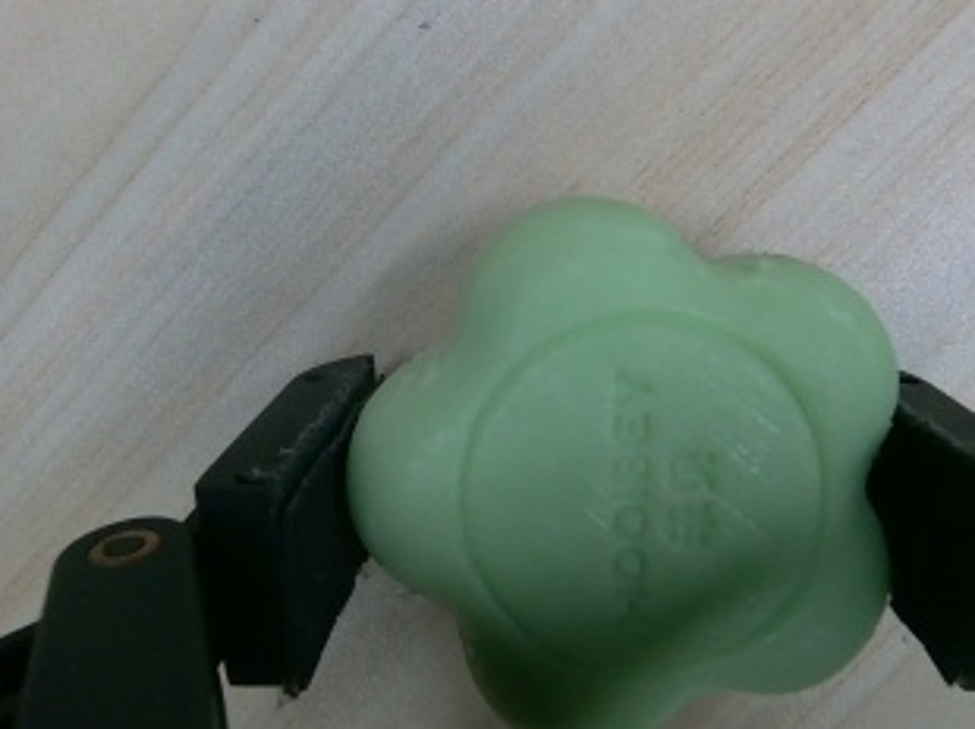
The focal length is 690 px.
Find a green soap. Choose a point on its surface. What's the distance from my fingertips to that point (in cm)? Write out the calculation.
Where the fingertips would meet: pixel (599, 403), depth ≈ 11.4 cm
Green soap: pixel (611, 454), depth ≈ 6.9 cm
Ahead = object depth - fingertip depth = 6.9 - 11.4 = -4.5 cm
Right of the fingertips ≈ -0.3 cm
Down from the fingertips ≈ 0.2 cm
Total distance = √(ahead² + right² + down²) = √((-4.5)² + (-0.3)² + 0.2²) = 4.5 cm
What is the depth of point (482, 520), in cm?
7.0
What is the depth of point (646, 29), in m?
0.102
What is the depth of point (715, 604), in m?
0.072
